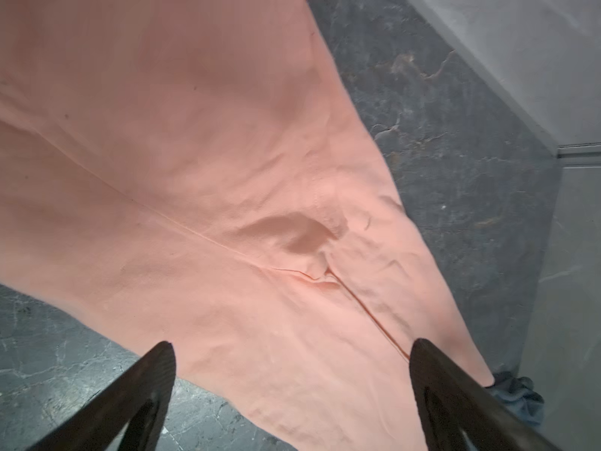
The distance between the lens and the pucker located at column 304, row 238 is 20.8 cm.
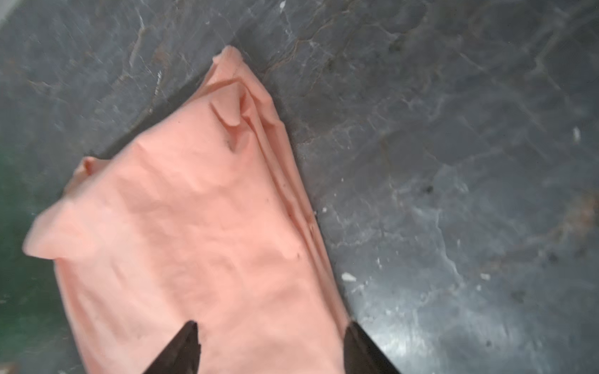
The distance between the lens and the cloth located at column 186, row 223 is 16.2 cm.
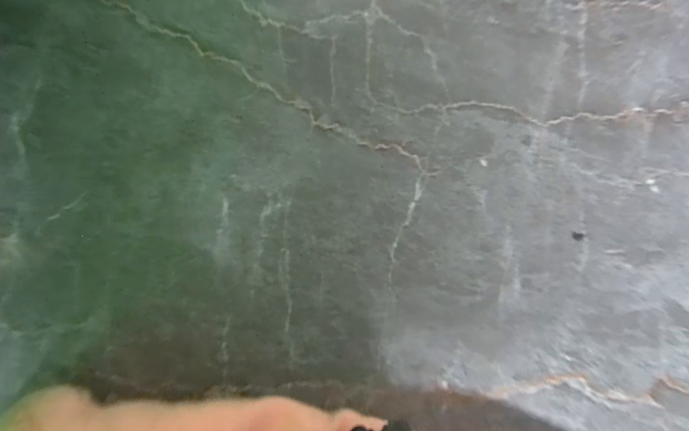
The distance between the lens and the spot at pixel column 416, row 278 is 10.7 cm.
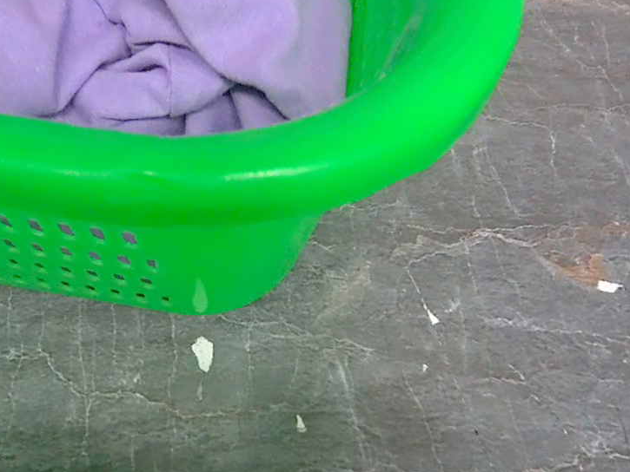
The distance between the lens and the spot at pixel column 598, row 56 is 27.6 cm.
